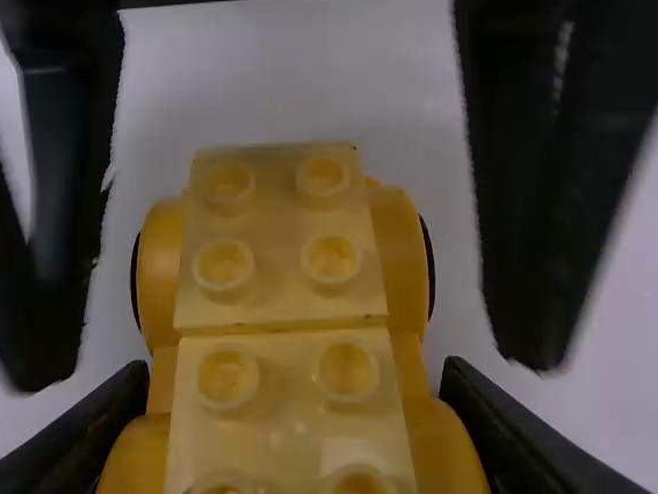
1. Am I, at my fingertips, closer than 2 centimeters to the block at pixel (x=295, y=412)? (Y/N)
N.
